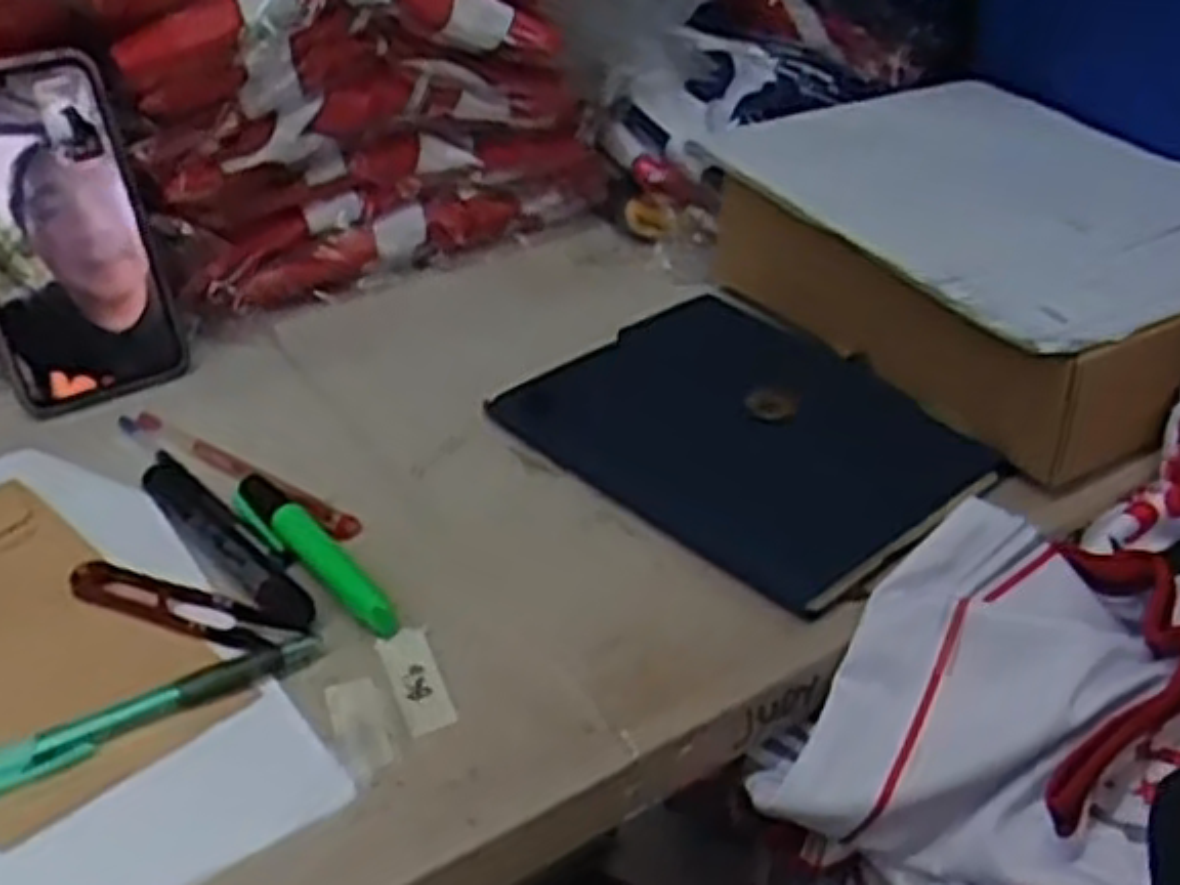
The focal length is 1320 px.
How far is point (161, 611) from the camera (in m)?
0.541
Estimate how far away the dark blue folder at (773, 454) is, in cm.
65.6
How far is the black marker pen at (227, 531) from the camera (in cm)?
57.5
